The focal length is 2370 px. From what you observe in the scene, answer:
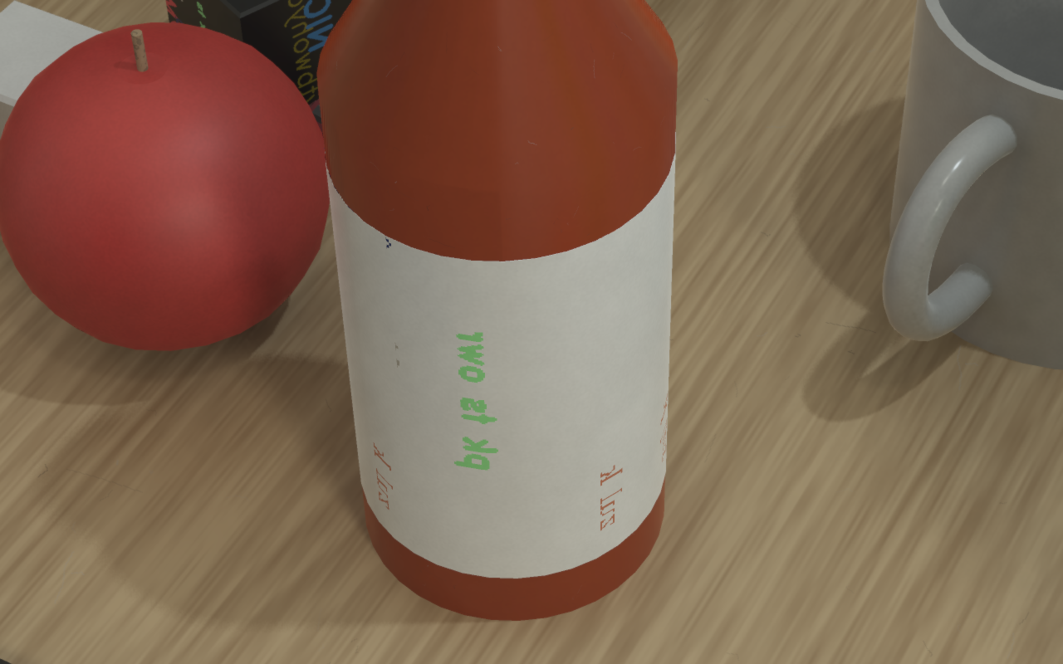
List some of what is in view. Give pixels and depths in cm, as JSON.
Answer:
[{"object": "mug", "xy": [1009, 171], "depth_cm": 53.0}]

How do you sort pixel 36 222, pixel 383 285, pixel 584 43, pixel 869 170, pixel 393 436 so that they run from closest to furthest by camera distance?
1. pixel 584 43
2. pixel 383 285
3. pixel 393 436
4. pixel 36 222
5. pixel 869 170

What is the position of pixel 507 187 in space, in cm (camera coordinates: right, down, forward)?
(-0.4, -2.6, 42.5)

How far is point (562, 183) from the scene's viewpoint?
0.427 metres

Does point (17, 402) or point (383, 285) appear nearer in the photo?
point (383, 285)

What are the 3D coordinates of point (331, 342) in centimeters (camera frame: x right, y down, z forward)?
(-4.9, 0.3, 57.7)

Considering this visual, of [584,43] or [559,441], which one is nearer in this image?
[584,43]

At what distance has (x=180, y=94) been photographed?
0.532 metres

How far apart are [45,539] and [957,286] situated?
0.217 metres

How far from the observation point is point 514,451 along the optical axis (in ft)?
1.562

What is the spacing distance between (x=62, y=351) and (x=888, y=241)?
0.678ft

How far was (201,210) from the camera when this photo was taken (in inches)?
20.75

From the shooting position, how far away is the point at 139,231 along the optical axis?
0.526 m

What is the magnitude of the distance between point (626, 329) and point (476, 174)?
5.7 centimetres

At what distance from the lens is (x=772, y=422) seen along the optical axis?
55.5 centimetres

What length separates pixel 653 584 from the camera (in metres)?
0.523

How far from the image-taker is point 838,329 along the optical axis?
576 millimetres

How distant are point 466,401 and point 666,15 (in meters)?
0.226
